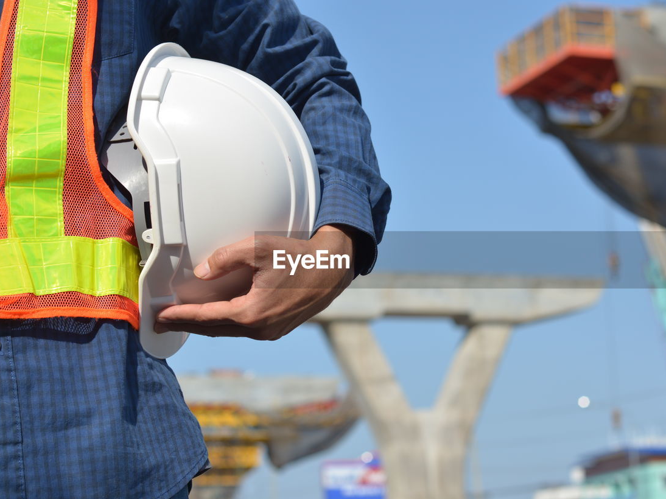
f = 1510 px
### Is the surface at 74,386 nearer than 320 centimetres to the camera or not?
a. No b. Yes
b. Yes

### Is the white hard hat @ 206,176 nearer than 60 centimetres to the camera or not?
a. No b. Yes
a. No

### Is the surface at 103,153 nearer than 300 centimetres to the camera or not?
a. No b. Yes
b. Yes

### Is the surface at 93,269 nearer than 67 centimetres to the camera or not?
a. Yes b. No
b. No

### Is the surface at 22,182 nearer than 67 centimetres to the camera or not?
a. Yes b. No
b. No

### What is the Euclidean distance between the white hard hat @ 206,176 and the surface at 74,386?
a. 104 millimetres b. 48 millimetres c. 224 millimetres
c. 224 millimetres

